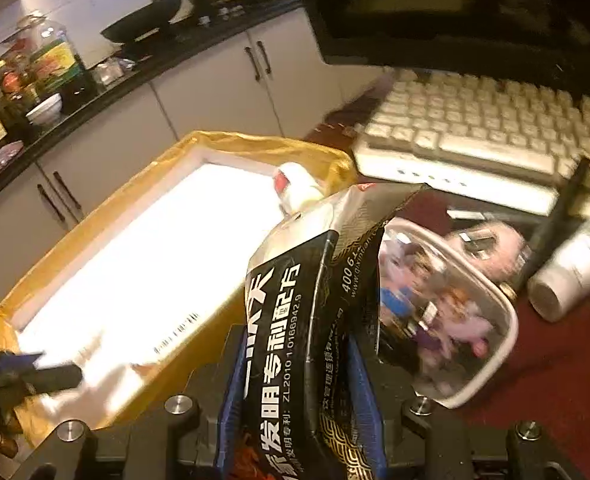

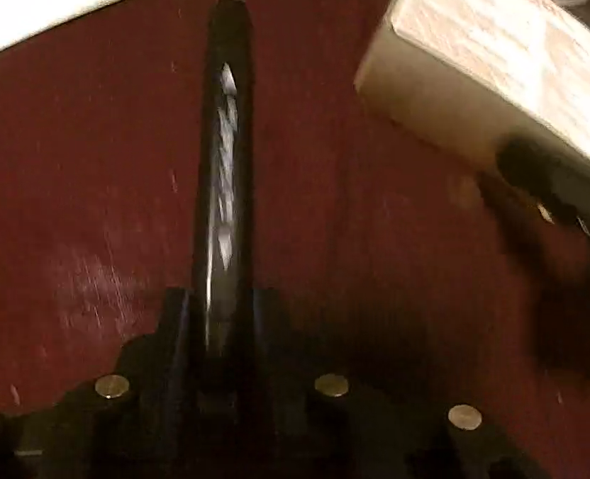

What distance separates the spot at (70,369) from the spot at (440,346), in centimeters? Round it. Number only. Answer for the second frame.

12

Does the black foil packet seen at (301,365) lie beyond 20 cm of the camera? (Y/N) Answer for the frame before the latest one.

N

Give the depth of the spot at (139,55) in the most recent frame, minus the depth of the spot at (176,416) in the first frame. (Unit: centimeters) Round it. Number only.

6

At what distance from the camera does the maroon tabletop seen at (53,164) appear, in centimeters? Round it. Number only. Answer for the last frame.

12

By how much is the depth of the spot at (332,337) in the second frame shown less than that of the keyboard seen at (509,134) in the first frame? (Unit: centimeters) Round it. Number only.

13

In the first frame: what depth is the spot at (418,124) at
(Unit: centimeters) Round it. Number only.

31

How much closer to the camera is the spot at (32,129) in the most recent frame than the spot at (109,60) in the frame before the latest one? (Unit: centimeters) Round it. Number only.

77

